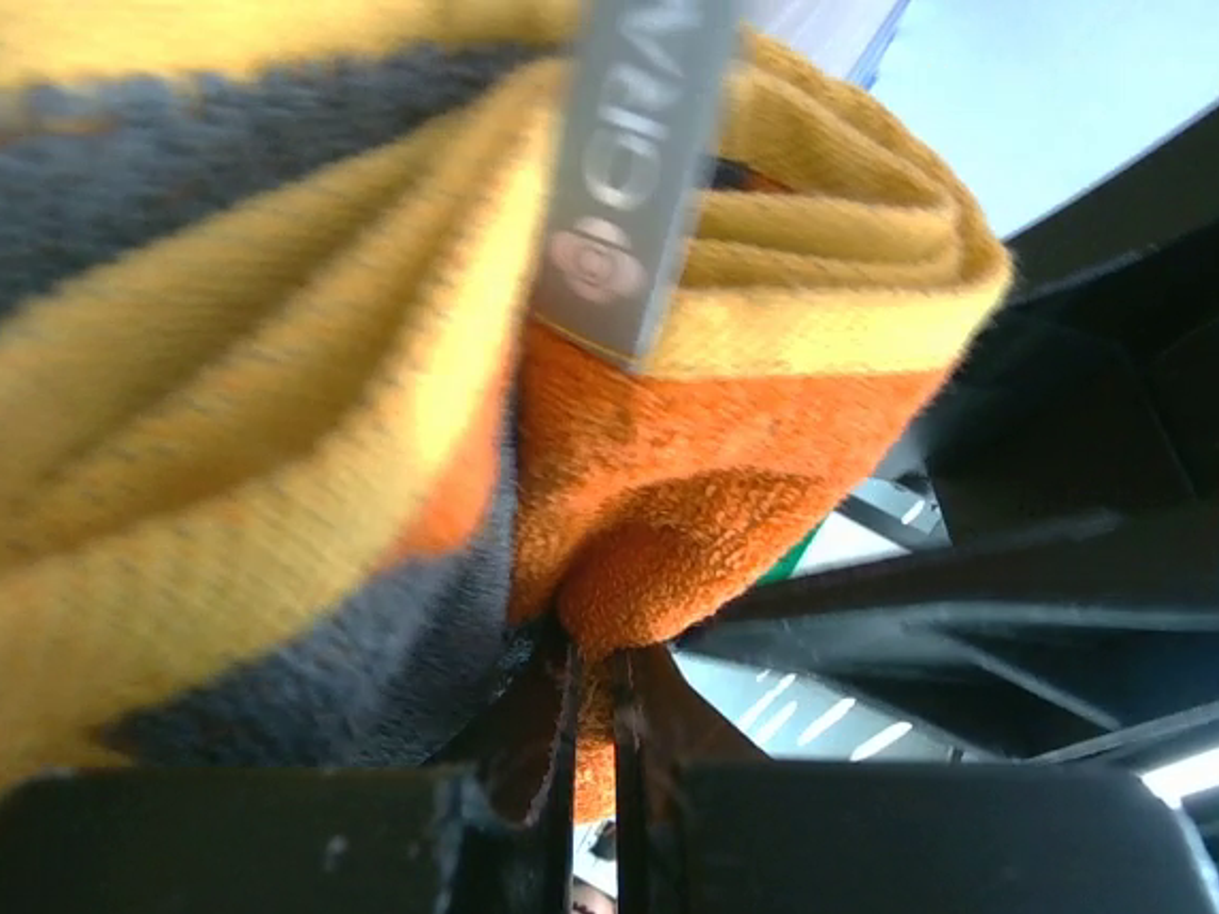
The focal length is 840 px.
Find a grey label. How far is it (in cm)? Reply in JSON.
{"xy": [623, 148], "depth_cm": 7.8}
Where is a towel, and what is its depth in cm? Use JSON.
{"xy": [252, 403], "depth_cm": 7.4}
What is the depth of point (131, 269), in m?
0.070
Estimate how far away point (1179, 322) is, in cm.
14.8
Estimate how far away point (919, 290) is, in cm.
9.4
